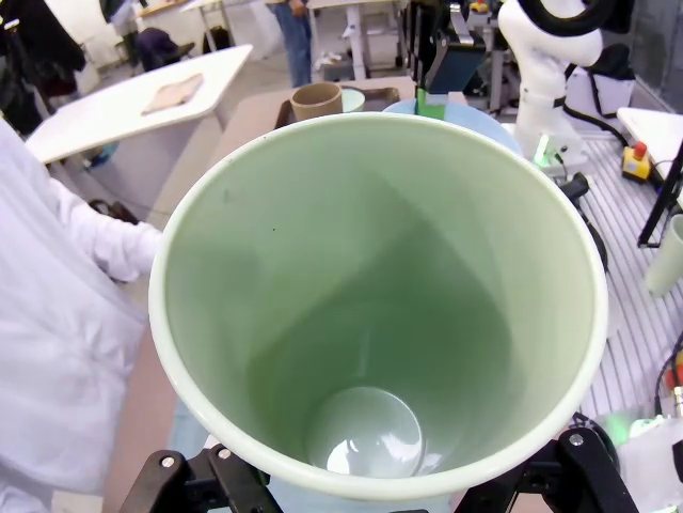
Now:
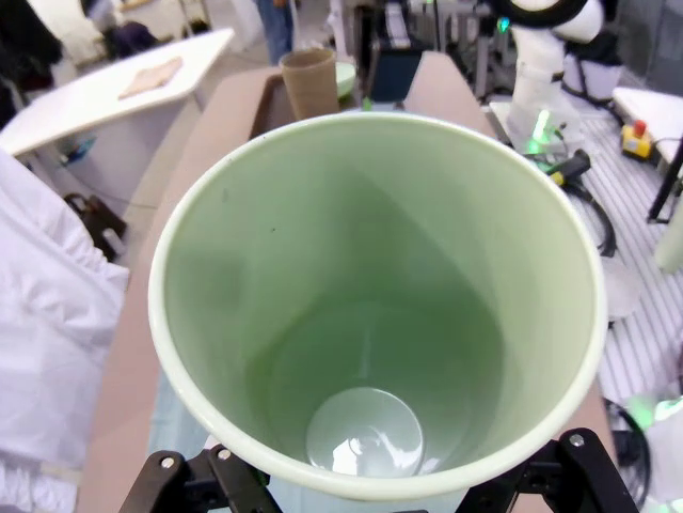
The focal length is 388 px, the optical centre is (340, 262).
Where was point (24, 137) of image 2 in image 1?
[50, 146]
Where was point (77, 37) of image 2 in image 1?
[99, 42]
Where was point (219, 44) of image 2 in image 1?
[239, 60]
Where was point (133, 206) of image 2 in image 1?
[156, 213]
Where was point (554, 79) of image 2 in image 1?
[555, 104]
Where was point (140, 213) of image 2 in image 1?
[162, 219]
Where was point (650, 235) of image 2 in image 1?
[643, 258]
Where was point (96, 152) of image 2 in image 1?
[119, 157]
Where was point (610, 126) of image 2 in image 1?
[613, 147]
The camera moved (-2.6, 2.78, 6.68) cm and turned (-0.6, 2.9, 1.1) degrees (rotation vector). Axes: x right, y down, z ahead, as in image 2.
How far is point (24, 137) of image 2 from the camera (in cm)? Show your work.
In image 1: (50, 146)
Lens distortion: too large to triangulate
Depth by eye ≈ 108.2 cm
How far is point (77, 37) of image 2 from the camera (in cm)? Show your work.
In image 1: (99, 42)
Lens distortion: too large to triangulate
Depth by eye ≈ 410.2 cm
